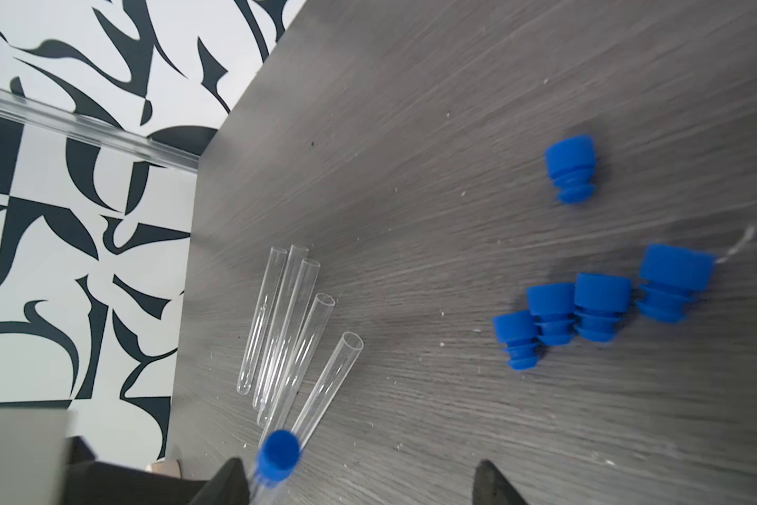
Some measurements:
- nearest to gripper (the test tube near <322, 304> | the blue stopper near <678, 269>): the blue stopper
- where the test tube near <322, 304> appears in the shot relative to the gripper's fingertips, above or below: above
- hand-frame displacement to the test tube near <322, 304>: left by 0.039 m, down by 0.055 m, forward by 0.173 m
